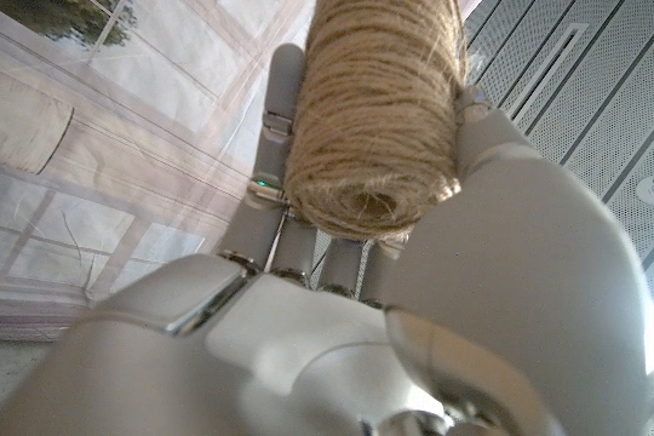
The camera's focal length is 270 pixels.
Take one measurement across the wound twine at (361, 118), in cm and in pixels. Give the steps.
Physical size: about 5.6 cm
Edges: (296, 115), (454, 123)
Size in pixels = sqrt((454 - 296)^2 + (123 - 115)^2) = 158 px
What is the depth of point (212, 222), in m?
0.621
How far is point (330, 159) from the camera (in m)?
0.084
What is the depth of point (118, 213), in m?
0.503
